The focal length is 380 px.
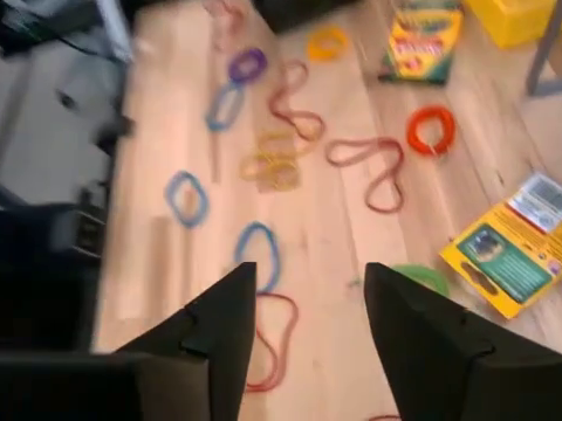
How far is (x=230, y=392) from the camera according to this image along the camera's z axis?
2.90 inches

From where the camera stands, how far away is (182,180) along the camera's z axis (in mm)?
445

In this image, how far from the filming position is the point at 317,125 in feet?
1.394

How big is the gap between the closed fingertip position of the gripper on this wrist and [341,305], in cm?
23.6

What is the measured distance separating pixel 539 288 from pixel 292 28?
0.410 meters

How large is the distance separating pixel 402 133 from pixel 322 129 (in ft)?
0.277

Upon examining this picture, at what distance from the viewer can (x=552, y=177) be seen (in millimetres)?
329

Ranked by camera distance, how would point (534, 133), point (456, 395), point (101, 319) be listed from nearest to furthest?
1. point (456, 395)
2. point (534, 133)
3. point (101, 319)

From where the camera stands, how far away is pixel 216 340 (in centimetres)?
6.3

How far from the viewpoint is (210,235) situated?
15.78 inches

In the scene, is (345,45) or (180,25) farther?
(180,25)

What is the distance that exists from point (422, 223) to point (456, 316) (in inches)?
11.33

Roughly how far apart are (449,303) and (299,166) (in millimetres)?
337

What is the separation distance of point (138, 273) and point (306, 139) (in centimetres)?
23.2

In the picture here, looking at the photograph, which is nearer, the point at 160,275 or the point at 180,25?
the point at 160,275

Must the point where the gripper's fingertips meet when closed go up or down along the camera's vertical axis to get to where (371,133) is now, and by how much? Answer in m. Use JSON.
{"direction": "up", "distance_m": 0.099}

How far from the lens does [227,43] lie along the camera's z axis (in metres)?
0.532

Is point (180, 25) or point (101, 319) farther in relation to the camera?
point (180, 25)

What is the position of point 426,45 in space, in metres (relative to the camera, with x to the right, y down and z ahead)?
(0.160, -0.182, 0.419)

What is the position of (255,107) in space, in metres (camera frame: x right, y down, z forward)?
(-0.031, -0.126, 0.463)

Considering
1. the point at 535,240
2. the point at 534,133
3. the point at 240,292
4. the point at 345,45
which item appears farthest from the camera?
the point at 345,45

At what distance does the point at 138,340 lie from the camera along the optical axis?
6.1 cm

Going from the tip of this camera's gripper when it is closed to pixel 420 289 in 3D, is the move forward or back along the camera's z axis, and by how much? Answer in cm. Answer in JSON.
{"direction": "back", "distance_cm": 2.3}

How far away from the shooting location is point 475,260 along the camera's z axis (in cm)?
30.5

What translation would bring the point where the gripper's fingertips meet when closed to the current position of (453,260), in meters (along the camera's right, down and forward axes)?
(0.130, 0.021, 0.197)

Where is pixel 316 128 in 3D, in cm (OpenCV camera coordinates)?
(4.0, -9.1, 42.4)

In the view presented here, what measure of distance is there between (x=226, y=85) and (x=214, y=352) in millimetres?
474
